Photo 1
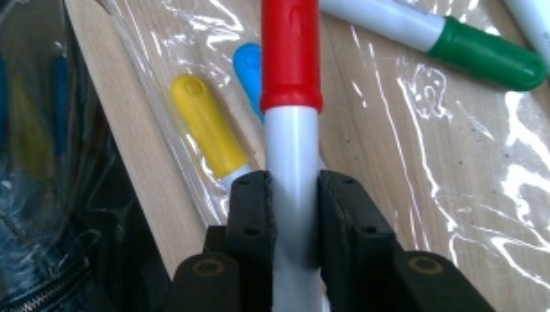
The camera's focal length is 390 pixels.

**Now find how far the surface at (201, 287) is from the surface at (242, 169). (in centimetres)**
roughly 10.9 centimeters

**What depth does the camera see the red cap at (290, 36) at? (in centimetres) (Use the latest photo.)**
roughly 10.9 centimeters

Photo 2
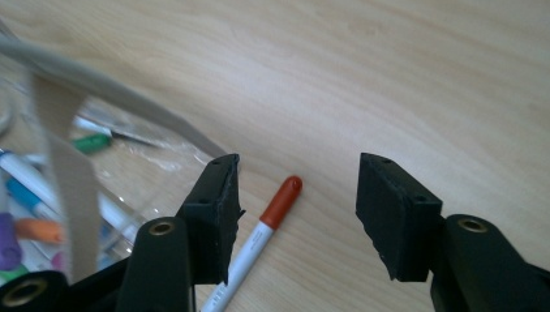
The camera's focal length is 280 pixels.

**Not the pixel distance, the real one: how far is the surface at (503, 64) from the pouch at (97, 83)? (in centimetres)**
roughly 33.2 centimeters

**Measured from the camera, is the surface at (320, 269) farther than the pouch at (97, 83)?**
yes

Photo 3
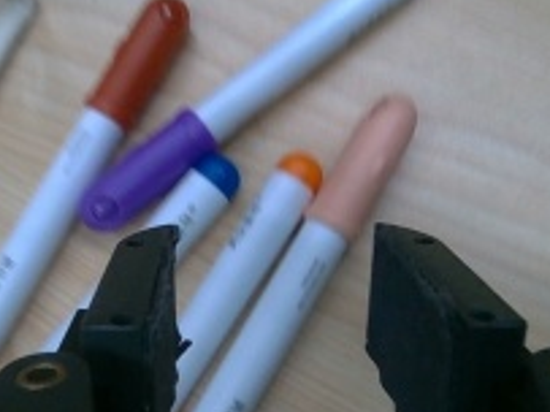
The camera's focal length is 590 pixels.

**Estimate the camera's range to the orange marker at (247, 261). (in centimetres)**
roughly 17.2 centimeters

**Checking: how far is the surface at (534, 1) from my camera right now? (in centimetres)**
roughly 20.4 centimeters

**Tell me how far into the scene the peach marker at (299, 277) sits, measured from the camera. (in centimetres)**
roughly 17.1 centimeters

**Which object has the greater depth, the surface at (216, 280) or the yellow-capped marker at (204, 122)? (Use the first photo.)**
the yellow-capped marker at (204, 122)

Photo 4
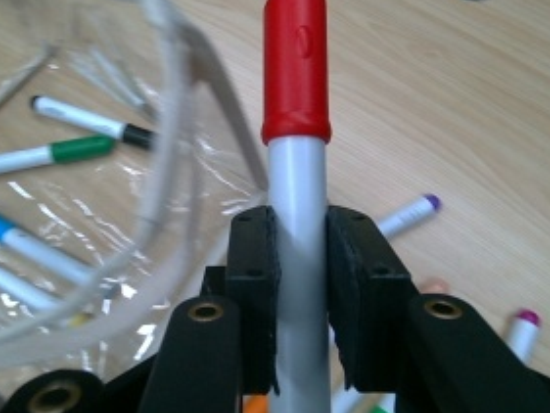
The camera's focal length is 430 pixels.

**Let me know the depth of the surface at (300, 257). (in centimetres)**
roughly 10.3 centimeters

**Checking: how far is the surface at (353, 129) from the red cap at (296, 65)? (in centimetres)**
roughly 24.9 centimeters

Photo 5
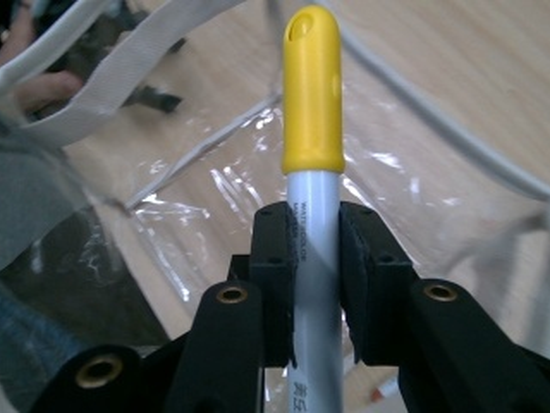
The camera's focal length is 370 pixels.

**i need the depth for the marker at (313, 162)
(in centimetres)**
roughly 10.2 centimeters

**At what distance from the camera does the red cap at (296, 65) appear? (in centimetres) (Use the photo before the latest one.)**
roughly 11.1 centimeters

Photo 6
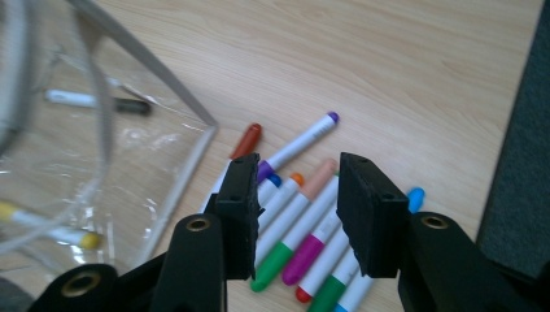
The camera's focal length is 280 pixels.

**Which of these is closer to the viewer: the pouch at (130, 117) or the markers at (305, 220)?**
the markers

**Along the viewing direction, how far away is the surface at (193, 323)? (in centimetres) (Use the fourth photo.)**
roughly 6.9 centimeters

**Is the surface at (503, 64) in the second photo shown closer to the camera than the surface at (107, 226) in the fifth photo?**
yes

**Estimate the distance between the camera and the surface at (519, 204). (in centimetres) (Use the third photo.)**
roughly 18.9 centimeters

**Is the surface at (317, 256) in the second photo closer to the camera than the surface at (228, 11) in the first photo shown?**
no

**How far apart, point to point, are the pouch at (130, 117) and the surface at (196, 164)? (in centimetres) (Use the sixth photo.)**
roughly 10.3 centimeters

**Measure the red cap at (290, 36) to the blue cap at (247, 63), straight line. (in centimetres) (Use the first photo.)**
roughly 6.0 centimeters

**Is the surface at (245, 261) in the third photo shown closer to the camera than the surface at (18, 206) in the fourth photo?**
yes

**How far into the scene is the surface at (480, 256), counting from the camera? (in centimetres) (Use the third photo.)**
roughly 18.5 centimeters

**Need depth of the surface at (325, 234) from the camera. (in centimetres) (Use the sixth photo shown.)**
roughly 25.3 centimeters

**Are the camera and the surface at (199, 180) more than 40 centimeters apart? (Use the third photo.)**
no

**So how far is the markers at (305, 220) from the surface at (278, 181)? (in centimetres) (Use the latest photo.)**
roughly 4.5 centimeters

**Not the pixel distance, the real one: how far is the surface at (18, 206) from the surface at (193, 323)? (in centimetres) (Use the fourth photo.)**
roughly 31.9 centimeters

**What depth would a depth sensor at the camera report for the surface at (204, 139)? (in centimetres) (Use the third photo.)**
roughly 18.0 centimeters

